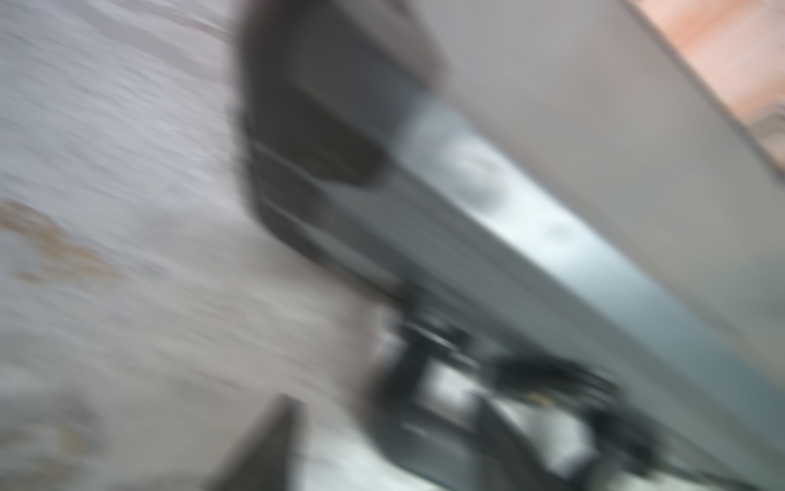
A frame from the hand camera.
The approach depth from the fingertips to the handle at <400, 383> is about 0.6 in.
